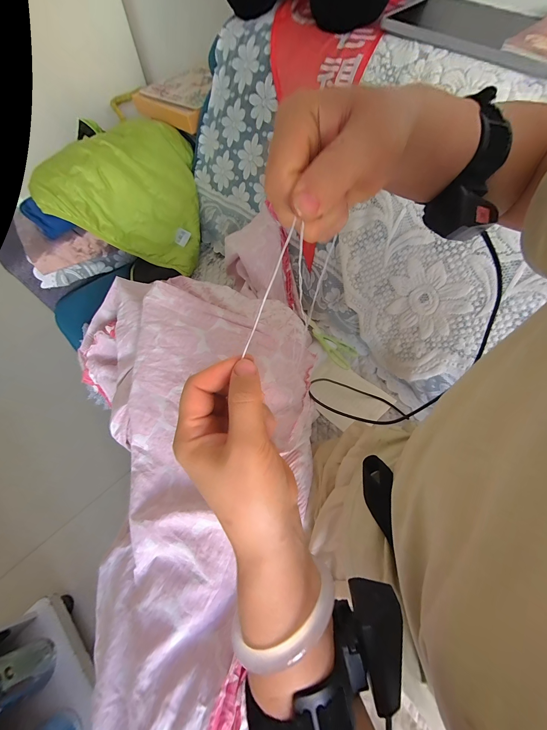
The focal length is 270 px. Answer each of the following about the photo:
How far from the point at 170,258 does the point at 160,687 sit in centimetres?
79.7

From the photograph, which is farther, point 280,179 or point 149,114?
point 149,114

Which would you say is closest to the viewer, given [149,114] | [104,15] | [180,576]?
[180,576]

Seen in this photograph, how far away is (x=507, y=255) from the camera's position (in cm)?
40.7

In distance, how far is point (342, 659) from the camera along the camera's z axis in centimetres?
16.6

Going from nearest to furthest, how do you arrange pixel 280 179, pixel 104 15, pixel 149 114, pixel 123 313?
pixel 280 179 < pixel 123 313 < pixel 149 114 < pixel 104 15

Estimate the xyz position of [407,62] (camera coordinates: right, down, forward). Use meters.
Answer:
(0.211, -0.476, 0.426)

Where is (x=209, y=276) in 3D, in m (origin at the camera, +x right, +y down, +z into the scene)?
(-0.177, -0.245, 0.746)

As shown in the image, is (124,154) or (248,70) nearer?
(248,70)

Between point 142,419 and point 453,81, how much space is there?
2.209 ft

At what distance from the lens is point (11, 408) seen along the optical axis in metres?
1.25

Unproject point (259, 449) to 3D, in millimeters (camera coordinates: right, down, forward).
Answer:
(-8, 47, 151)

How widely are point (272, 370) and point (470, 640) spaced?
14.17 inches

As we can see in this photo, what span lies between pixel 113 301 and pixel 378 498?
59.9 cm

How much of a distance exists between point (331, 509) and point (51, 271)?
900 millimetres

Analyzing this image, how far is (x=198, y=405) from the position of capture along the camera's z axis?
6.81 inches

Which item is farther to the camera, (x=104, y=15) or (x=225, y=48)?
(x=104, y=15)

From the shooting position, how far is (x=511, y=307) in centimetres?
41.8

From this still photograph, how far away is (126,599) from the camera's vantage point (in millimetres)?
348

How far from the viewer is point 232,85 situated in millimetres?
635

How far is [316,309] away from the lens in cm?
66.7

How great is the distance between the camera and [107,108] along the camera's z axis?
1.38 metres

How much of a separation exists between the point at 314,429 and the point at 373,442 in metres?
0.23
